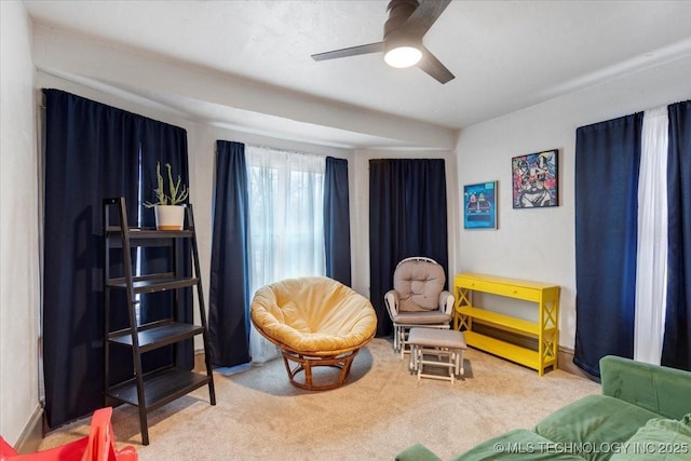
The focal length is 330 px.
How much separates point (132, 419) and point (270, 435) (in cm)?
102

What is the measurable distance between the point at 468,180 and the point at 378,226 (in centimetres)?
123

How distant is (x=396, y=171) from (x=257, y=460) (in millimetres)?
3264

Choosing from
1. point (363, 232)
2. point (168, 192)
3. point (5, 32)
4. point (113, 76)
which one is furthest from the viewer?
point (363, 232)

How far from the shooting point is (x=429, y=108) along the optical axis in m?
3.37

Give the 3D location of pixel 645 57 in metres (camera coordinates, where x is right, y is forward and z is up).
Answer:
(2.17, 2.38, 1.25)

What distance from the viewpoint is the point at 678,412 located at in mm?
1557

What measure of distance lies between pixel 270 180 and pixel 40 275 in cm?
198

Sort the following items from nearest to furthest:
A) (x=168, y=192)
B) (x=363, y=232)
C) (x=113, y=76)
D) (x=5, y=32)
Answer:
(x=5, y=32)
(x=113, y=76)
(x=168, y=192)
(x=363, y=232)

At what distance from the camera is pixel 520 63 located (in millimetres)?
2441

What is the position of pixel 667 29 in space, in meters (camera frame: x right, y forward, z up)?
(2.00, 2.04, 1.24)

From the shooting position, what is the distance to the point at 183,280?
244 centimetres

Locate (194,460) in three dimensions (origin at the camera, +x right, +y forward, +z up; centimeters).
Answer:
(-87, 189, -132)

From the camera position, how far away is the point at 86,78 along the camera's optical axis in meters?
2.14

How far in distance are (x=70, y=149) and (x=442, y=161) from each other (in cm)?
368

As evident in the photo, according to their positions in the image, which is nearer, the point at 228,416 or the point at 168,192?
the point at 228,416

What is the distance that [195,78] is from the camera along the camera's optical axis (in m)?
2.49

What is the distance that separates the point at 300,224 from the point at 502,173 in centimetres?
232

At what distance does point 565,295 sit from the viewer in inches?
122

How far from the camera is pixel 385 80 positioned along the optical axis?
2697mm

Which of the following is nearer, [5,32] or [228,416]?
[5,32]

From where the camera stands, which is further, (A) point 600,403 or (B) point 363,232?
(B) point 363,232

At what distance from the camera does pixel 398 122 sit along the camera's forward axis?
3689 millimetres
